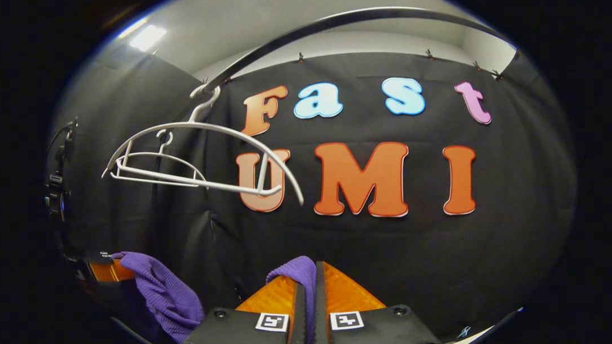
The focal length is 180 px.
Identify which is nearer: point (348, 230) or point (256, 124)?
point (348, 230)

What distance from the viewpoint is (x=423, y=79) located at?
638 mm

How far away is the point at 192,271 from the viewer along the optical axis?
75.7cm

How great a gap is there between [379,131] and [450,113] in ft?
1.247

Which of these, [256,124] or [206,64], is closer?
[256,124]

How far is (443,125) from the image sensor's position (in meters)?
0.587

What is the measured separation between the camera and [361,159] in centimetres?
69.2

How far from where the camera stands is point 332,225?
691mm

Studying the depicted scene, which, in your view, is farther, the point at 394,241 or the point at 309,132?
the point at 309,132

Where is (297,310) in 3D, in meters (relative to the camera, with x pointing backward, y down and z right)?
(-0.067, 0.080, -0.005)

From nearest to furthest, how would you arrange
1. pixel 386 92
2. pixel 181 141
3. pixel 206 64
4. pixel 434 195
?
pixel 434 195
pixel 386 92
pixel 181 141
pixel 206 64

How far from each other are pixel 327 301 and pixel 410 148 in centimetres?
71.1

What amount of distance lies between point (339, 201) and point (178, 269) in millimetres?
1062

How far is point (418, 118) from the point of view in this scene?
63.2 centimetres

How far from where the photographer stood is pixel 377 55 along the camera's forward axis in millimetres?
735

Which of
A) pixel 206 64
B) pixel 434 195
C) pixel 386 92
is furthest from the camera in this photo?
pixel 206 64

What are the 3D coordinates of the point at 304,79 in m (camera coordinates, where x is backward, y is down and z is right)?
(-0.848, -0.562, -0.012)

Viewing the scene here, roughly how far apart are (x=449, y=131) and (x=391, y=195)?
42.4 centimetres

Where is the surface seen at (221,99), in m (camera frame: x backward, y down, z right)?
(-0.975, -0.537, -0.533)

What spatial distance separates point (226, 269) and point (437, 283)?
114.5 centimetres

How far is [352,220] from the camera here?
0.667 meters

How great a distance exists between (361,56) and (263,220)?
43.16 inches

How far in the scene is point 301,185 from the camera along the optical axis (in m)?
0.757
